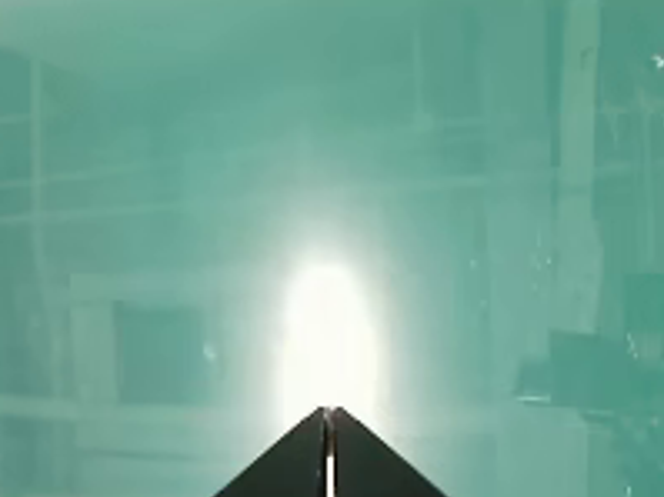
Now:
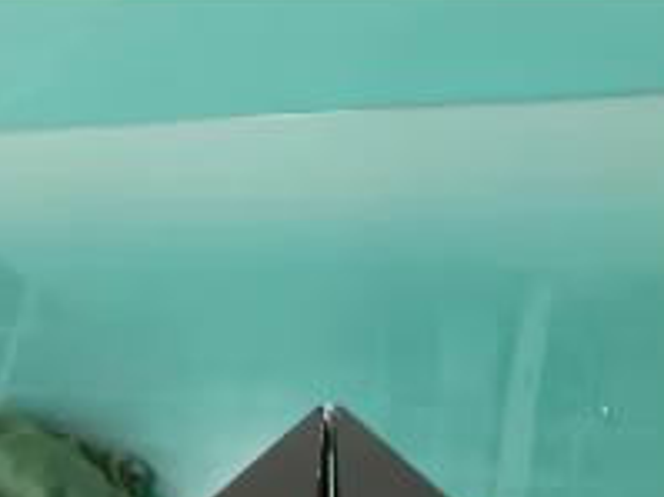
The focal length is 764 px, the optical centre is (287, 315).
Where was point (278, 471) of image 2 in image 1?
on the gripper
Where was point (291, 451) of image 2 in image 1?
on the gripper
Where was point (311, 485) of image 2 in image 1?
on the gripper
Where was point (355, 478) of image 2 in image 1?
on the gripper
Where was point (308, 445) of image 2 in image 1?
on the gripper
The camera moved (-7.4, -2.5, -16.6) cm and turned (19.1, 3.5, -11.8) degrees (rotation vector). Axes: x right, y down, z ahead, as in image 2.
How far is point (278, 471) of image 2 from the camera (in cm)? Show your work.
Same point in image 1: it moves with the camera, so can't triangulate
Depth ≈ 13.1 cm
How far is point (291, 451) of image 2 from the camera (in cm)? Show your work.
Same point in image 1: it moves with the camera, so can't triangulate
Depth ≈ 14.1 cm
